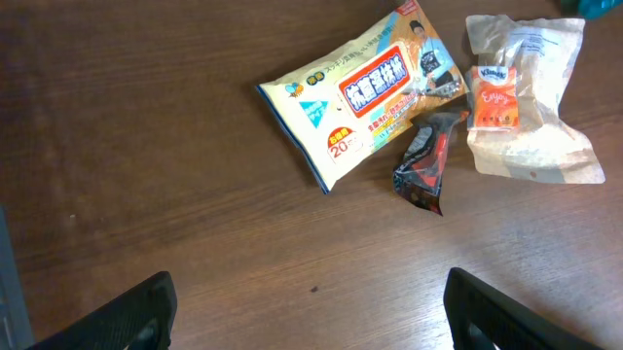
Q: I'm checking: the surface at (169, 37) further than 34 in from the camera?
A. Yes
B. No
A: B
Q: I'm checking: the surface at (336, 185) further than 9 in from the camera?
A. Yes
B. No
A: A
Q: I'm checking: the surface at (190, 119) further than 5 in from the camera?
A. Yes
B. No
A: A
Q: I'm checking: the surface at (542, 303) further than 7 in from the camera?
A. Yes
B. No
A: A
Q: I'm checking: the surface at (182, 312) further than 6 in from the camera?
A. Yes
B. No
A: A
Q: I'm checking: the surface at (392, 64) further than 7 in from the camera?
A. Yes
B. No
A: A
